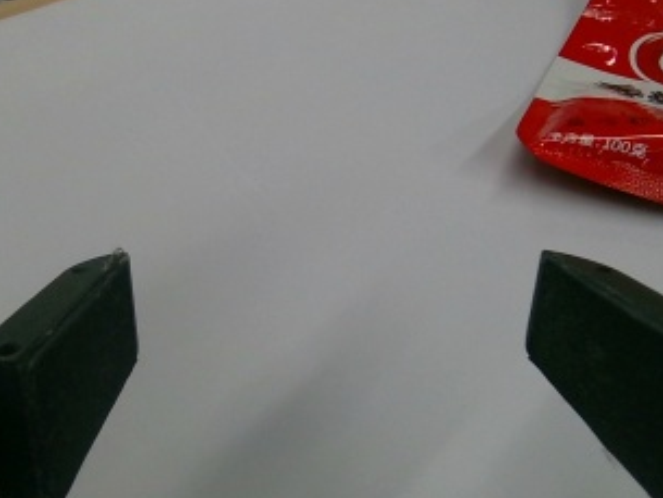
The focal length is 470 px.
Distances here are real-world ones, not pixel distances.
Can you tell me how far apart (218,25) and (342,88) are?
4.53 inches

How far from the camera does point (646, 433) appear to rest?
78mm

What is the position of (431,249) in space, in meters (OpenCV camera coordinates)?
(0.040, 0.000, 0.198)

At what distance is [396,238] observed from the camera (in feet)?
0.660

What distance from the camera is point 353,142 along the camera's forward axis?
24.0 cm

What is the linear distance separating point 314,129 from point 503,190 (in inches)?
3.80

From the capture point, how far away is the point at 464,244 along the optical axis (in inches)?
7.90

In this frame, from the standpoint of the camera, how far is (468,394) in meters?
0.159

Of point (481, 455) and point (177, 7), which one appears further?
point (177, 7)

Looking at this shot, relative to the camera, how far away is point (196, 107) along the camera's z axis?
10.04 inches

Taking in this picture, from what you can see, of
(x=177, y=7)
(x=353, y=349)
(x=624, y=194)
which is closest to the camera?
(x=353, y=349)

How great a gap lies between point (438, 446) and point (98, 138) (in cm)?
21.4

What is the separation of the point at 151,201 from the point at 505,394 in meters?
0.163

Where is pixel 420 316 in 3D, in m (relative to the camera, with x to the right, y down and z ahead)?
(0.032, 0.025, 0.178)

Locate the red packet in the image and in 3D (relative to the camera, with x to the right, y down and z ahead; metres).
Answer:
(657,94), at (0.174, -0.083, 0.272)

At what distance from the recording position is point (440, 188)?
222 millimetres

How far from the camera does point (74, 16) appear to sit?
0.321m

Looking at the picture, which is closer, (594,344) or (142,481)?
(594,344)
